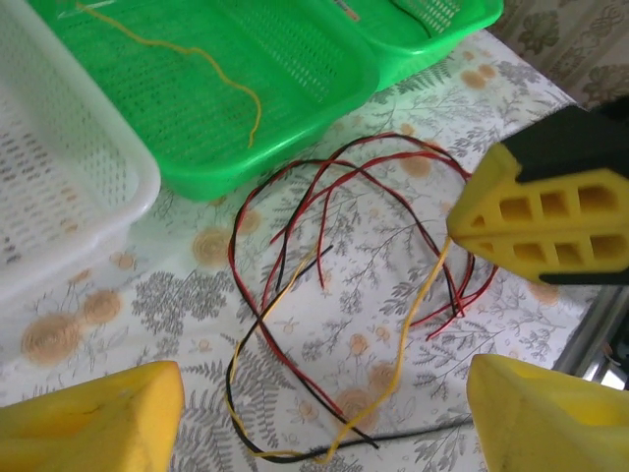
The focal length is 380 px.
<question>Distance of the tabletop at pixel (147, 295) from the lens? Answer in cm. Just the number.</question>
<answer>32.9</answer>
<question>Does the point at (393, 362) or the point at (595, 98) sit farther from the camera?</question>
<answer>point at (595, 98)</answer>
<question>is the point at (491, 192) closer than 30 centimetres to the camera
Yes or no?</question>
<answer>Yes</answer>
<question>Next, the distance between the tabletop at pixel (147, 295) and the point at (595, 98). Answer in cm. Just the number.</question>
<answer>74.4</answer>
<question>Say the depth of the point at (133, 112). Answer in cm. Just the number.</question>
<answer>40.8</answer>
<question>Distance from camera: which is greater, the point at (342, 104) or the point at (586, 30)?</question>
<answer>point at (586, 30)</answer>
